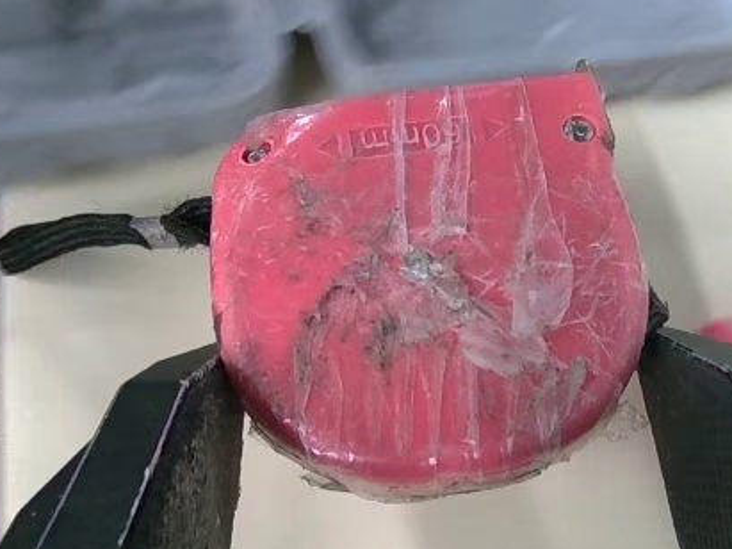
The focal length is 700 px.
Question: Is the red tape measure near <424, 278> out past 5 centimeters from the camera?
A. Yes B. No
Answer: A

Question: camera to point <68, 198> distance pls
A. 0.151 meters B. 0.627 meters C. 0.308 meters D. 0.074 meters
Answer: A

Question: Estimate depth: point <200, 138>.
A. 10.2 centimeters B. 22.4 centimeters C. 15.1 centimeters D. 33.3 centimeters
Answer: C

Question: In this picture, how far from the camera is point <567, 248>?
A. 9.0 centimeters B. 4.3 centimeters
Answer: A

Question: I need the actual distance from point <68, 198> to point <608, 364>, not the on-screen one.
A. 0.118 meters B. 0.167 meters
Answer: A

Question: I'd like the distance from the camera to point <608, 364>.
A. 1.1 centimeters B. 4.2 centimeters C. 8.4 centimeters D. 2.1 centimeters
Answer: C

